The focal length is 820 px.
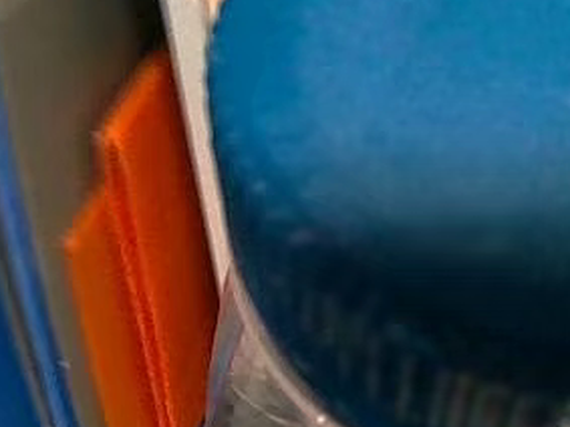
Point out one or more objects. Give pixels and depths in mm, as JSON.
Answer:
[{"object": "bottle", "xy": [554, 415], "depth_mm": 70}]

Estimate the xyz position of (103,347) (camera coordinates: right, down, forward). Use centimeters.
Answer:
(-9.8, 7.5, 46.5)

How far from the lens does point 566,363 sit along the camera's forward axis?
0.233ft

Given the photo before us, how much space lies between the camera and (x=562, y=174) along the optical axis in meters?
0.074

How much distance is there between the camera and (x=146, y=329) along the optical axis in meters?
0.492

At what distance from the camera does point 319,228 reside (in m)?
0.077

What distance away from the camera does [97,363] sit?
46.0 cm

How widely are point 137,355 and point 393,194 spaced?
446 millimetres

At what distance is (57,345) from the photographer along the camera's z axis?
422 mm

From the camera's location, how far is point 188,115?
0.445 meters

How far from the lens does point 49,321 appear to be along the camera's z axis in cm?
41.4

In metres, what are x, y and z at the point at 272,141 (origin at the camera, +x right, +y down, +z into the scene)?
(-0.001, -0.007, 0.081)
